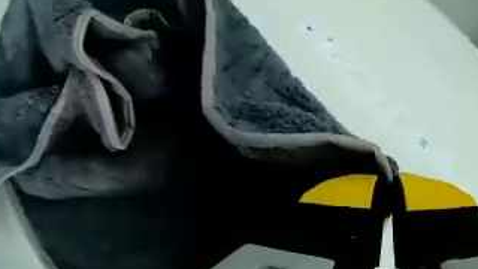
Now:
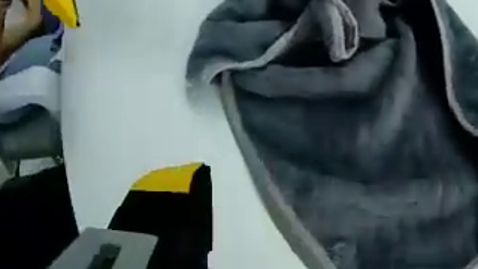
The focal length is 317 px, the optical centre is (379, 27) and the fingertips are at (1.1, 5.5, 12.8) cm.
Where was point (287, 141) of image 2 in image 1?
[83, 258]
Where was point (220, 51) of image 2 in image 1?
out of view
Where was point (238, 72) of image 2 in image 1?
[17, 176]
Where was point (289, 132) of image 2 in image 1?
[83, 246]
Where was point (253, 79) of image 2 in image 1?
[34, 181]
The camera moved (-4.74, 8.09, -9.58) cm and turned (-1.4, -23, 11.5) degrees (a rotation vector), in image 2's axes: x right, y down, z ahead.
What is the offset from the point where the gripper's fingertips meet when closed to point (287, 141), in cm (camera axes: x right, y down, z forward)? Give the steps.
Match in image 1: (83, 258)
Lens distortion: too large to triangulate
Depth by eye ≈ 21.9 cm
Right of the camera ≈ -6.8 cm
Down from the camera ≈ 8.5 cm
Offset = (right, down, depth) - fingertips = (-6.8, 8.5, 21.9) - (1.1, 5.5, 12.8) = (-7.9, 3.0, 9.1) cm
Would the fingertips close on that exact spot? no
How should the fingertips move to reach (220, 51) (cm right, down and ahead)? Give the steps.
Match in image 1: out of view, so can't triangulate
Depth by eye ≈ 23.5 cm
Right of the camera ≈ -13.0 cm
Down from the camera ≈ 2.0 cm
Offset = (right, down, depth) - fingertips = (-13.0, 2.0, 23.5) - (1.1, 5.5, 12.8) = (-14.1, -3.5, 10.7) cm
Would the fingertips close on that exact spot? no
